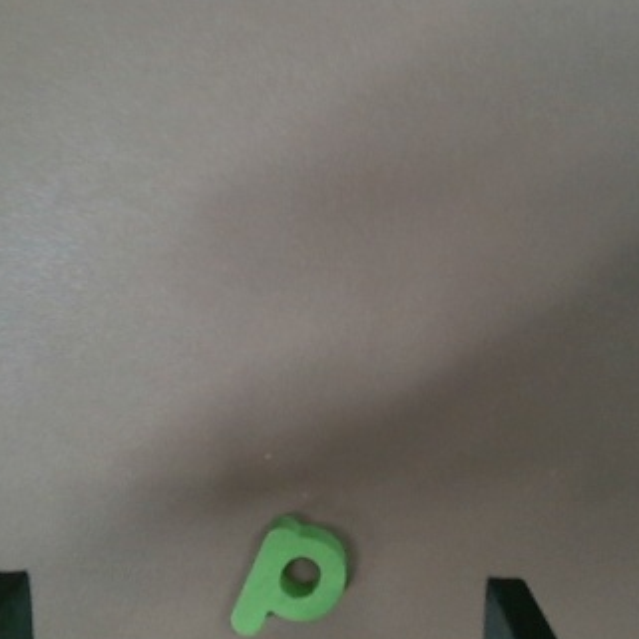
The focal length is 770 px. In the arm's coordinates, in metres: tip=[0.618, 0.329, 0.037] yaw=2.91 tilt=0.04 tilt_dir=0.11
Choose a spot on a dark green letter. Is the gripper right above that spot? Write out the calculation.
Dark green letter: at (289, 570)
Where the gripper would land: (277, 527)
Offset right in the picture: about 0.002 m
Offset up in the picture: about -0.015 m
Picture right, in the arm's axes = (cos(yaw), sin(yaw)) = (cos(2.91), sin(2.91)) = (-0.973, 0.230)
Picture up, in the arm's axes = (-sin(yaw), cos(yaw)) = (-0.230, -0.973)
Move = offset right * picture right + offset up * picture up = 0.002 * (-0.973, 0.230) + (-0.015) * (-0.230, -0.973) = (0.002, 0.015) m
Target = tip + move = (0.618, 0.329) + (0.002, 0.015) = (0.620, 0.344) m
Distance to move = sqrt(0.002^2 + 0.015^2) = 0.015 m
Lined up (within 0.02 m)? 0.015 < 0.02, so yes
